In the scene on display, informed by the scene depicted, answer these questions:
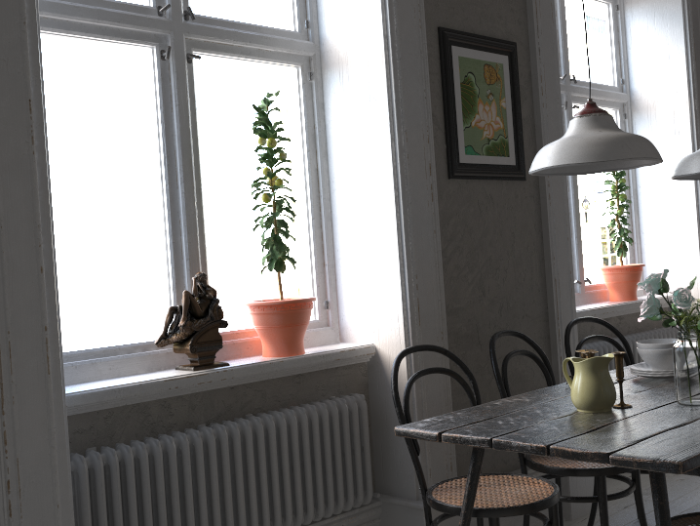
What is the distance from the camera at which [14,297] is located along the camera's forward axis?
225 centimetres

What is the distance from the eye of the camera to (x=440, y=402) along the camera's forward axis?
11.0 ft

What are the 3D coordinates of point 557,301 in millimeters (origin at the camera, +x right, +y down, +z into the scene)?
(944, 173, 3923)

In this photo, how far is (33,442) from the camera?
2.27 m

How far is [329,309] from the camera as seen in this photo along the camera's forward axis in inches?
139

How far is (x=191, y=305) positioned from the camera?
2.92 meters

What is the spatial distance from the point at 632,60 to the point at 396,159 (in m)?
2.62

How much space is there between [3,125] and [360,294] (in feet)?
5.22

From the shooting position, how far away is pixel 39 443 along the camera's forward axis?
2281mm

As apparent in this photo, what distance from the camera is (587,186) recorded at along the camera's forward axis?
11.5 metres

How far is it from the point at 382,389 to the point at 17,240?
1.59 m

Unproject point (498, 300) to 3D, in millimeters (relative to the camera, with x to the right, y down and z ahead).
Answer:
(636, 158, 3684)

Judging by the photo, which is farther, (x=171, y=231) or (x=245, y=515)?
(x=171, y=231)

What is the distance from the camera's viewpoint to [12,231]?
7.41 feet

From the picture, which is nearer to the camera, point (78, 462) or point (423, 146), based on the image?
point (78, 462)

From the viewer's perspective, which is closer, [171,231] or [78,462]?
[78,462]

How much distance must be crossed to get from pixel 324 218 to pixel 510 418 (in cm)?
128

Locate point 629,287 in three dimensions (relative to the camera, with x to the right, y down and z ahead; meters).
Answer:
(1.57, 0.14, 4.83)

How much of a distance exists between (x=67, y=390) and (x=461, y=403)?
1.58 m

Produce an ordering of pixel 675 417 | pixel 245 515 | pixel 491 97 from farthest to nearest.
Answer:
pixel 491 97 → pixel 245 515 → pixel 675 417

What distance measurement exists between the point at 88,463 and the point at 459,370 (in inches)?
60.8

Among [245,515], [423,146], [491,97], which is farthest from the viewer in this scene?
[491,97]

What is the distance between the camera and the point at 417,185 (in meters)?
3.33
